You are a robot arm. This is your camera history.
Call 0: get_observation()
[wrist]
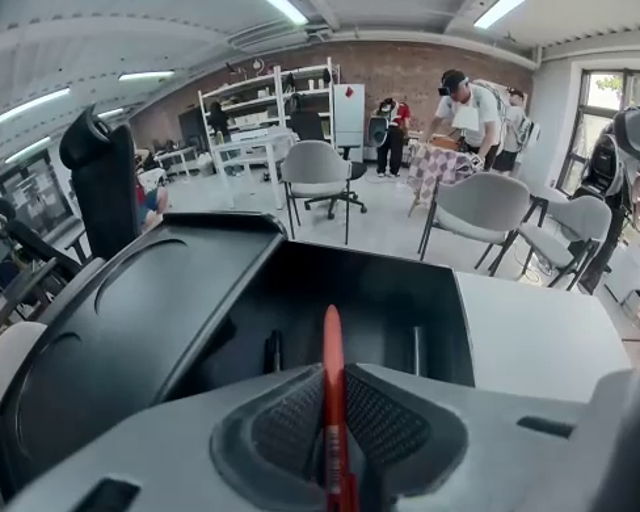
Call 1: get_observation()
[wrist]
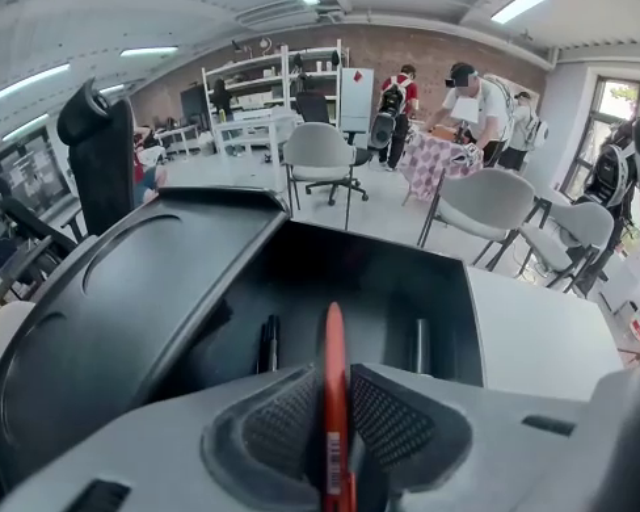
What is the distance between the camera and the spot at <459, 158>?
122 cm
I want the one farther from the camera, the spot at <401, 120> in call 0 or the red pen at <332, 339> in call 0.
the spot at <401, 120> in call 0
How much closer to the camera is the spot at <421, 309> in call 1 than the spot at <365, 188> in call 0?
234 cm
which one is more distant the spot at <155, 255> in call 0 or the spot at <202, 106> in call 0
the spot at <202, 106> in call 0
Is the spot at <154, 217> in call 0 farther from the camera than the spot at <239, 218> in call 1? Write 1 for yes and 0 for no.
1
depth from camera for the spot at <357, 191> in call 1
198 cm
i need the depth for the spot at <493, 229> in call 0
71 cm
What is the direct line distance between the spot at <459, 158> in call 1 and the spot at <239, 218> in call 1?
172 cm
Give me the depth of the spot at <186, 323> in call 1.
7 cm
